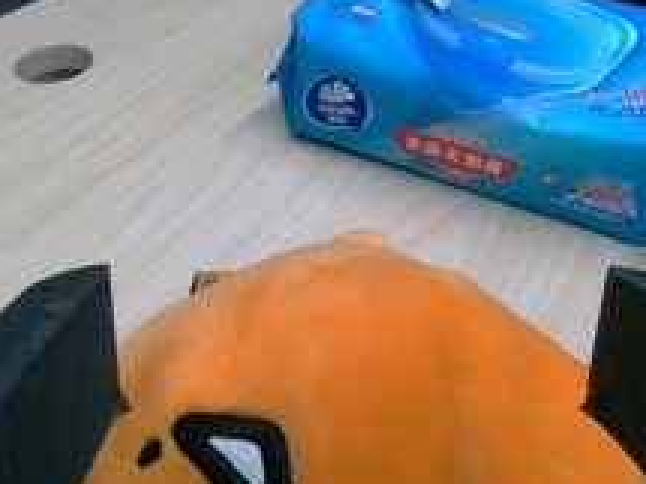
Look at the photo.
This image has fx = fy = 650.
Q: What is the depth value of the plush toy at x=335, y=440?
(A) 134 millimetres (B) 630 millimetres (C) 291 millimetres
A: A
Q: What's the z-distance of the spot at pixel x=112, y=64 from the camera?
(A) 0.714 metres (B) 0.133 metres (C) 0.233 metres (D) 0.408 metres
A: D
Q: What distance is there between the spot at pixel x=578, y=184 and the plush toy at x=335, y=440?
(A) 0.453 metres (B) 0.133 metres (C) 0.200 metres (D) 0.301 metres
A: C
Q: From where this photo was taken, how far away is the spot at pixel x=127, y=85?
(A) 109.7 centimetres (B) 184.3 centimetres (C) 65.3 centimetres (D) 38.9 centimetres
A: D
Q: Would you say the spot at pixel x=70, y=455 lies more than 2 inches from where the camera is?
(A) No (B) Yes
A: B
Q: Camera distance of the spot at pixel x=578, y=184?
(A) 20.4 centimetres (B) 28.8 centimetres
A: B
